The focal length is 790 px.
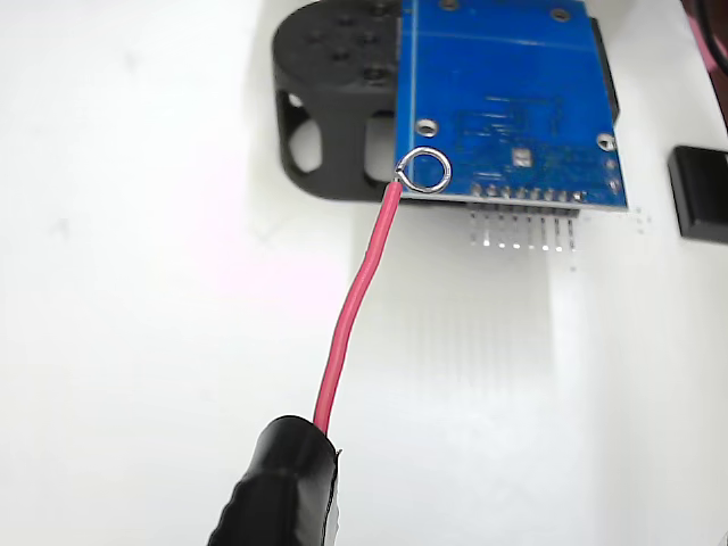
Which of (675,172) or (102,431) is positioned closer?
(102,431)

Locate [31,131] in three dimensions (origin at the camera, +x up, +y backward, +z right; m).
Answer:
(0.083, -0.401, -0.204)

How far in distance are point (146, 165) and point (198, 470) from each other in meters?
0.167

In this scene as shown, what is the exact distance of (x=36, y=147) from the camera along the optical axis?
1.292 ft

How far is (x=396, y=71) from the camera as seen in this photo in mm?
320

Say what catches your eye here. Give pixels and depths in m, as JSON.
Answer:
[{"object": "glossy blue circuit board", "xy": [501, 102], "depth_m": 0.305}]

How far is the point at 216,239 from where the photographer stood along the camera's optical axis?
362 mm

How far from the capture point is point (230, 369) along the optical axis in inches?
12.87

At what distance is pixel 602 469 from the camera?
30.6cm

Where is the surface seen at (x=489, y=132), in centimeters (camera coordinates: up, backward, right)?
(5.5, -29.6, 4.0)

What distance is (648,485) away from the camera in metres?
0.301

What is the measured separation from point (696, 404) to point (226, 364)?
8.17 inches

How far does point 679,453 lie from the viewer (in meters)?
0.309

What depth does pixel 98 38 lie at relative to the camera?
44.3 centimetres

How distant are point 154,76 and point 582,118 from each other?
25.0cm

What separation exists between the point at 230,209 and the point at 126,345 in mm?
85
